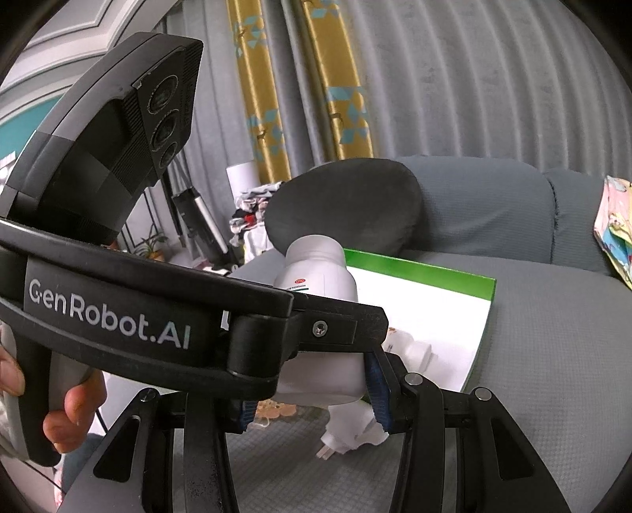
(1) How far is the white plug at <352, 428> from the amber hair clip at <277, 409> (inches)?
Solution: 3.1
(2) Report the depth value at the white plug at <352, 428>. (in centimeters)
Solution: 17.2
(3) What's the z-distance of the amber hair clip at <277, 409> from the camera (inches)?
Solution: 8.3
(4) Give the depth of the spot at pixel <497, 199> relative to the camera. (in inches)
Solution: 16.9
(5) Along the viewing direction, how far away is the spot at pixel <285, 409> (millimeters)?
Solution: 215
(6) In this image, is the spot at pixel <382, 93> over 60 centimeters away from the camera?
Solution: yes
